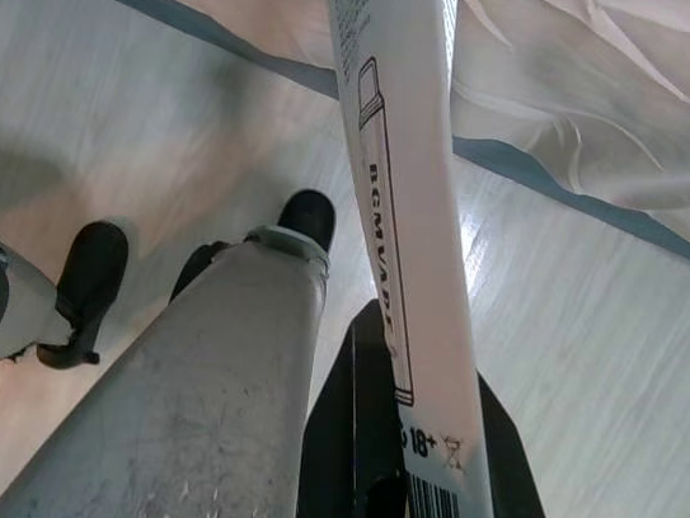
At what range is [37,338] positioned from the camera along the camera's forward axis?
0.465 m

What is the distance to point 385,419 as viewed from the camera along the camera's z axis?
0.070 m

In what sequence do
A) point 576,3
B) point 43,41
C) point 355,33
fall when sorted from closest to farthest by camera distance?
point 355,33, point 576,3, point 43,41

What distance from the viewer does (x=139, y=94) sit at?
2.002ft

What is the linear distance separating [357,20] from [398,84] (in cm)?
1.7

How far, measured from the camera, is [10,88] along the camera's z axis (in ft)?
1.994

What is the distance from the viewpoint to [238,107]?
0.614 meters

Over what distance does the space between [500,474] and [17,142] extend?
0.709m

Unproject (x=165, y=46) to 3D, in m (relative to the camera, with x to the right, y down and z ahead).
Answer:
(-0.213, -0.253, 0.605)

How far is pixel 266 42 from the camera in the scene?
393 millimetres

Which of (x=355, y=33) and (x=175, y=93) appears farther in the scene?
(x=175, y=93)

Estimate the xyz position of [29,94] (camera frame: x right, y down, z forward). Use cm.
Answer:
(-37.6, -19.6, 60.9)

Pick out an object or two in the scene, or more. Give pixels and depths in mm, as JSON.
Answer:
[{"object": "long white printed packet", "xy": [394, 141], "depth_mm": 62}]

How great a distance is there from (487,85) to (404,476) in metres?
0.294

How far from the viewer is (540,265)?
63.8 centimetres

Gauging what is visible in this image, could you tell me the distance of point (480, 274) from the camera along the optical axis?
63.5 centimetres

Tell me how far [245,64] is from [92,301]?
34.4cm

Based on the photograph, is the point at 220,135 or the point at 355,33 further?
the point at 220,135
